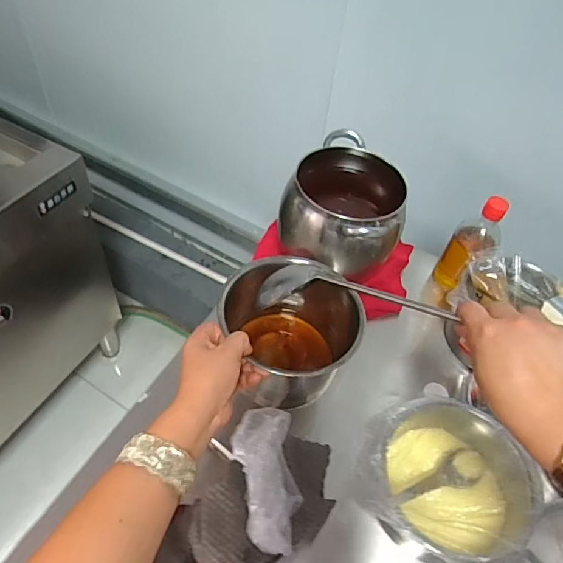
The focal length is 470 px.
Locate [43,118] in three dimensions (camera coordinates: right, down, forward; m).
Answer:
(-0.718, -0.491, 1.417)

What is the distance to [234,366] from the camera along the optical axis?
1.436 feet

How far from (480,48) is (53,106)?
1182 millimetres

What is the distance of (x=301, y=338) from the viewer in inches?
23.60

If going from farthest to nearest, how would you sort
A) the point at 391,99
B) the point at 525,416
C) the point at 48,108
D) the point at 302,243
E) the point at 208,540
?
the point at 48,108
the point at 391,99
the point at 302,243
the point at 208,540
the point at 525,416

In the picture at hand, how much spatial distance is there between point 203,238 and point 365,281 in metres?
0.83

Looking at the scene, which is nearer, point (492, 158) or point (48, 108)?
point (492, 158)

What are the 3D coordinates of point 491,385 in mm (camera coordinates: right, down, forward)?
(157, 77, 350)

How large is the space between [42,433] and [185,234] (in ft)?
2.33

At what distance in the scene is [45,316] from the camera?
3.714 ft

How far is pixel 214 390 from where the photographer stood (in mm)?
414

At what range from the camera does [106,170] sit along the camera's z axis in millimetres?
1412

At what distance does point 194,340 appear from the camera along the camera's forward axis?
461 mm

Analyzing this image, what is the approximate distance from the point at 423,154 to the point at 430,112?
97mm

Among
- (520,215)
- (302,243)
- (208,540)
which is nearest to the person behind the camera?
(208,540)

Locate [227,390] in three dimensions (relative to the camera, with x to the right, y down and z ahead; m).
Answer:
(-0.049, 0.099, 0.424)

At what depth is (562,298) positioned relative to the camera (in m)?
0.64

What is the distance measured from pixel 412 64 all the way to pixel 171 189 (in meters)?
0.75

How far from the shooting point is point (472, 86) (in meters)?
1.04

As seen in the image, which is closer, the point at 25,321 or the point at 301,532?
the point at 301,532

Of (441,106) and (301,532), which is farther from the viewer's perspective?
(441,106)

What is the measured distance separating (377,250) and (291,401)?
0.27 m

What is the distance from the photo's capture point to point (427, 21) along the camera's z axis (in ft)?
3.47
